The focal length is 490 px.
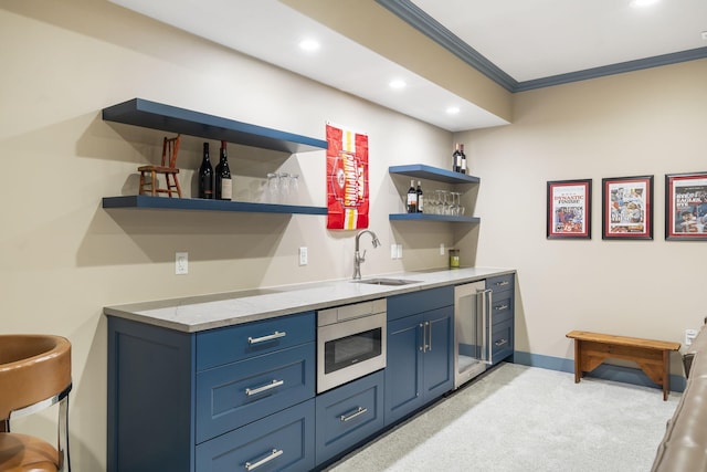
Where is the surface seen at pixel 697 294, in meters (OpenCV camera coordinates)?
(2.66, 0.45, 3.79)

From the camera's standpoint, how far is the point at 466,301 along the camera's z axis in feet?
12.6

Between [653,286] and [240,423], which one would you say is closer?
[240,423]

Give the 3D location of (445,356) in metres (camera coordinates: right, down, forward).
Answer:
(0.66, 0.86, 3.52)

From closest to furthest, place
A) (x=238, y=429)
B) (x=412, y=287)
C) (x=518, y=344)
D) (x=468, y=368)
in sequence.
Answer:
(x=238, y=429), (x=412, y=287), (x=468, y=368), (x=518, y=344)

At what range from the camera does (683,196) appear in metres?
3.84

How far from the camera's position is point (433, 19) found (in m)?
3.27

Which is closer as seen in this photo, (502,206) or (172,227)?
(172,227)

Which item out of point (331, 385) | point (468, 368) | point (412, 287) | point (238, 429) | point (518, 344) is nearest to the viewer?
point (238, 429)

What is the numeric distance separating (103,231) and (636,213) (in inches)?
154

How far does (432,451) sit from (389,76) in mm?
2368

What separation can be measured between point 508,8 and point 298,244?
2000 millimetres

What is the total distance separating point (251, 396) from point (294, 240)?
129 centimetres

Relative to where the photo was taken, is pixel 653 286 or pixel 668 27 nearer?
pixel 668 27

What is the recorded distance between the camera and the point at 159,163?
97.5 inches

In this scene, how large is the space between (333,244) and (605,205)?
94.7 inches

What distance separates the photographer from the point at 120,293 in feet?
7.64

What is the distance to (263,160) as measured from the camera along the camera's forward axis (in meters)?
3.00

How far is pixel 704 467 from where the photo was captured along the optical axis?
0.49 meters

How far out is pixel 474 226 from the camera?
16.2ft

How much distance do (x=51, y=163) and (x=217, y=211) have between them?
781mm

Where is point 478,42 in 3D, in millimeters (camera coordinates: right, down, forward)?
(934, -1441, 3656)

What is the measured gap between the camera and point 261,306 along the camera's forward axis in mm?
2291
